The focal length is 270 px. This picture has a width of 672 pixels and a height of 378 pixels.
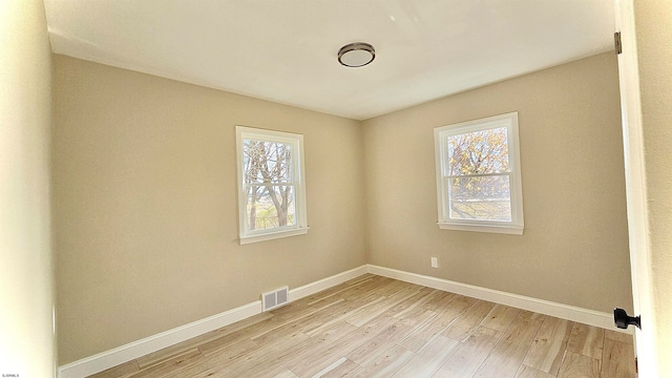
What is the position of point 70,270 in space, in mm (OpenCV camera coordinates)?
(-2051, 629, 2102)

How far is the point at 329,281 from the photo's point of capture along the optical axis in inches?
154

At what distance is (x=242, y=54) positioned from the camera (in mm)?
2264

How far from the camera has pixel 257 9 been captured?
1.73 meters

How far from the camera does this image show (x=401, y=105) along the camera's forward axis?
12.5 ft

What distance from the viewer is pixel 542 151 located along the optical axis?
281cm

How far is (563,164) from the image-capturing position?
2689 millimetres

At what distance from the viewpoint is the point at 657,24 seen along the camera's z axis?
67 centimetres

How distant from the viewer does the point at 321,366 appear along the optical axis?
2168mm

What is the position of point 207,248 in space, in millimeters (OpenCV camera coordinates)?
(-1327, 612, 2803)

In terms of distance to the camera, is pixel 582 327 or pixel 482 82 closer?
pixel 582 327

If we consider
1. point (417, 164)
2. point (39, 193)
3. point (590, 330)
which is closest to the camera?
point (39, 193)

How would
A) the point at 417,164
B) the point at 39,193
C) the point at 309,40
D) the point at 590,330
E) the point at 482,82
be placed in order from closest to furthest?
the point at 39,193 → the point at 309,40 → the point at 590,330 → the point at 482,82 → the point at 417,164

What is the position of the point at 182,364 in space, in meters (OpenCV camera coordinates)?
(-1.27, 1.46, 2.25)

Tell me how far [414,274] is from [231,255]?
8.24 ft

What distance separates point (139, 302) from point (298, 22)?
2661mm

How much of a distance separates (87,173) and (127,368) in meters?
1.62

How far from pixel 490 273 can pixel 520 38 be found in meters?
2.45

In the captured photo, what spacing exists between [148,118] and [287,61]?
1376mm

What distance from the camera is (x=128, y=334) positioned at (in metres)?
2.34

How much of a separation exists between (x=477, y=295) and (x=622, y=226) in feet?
5.09

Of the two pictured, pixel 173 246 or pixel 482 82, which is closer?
pixel 173 246

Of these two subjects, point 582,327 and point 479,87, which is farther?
point 479,87
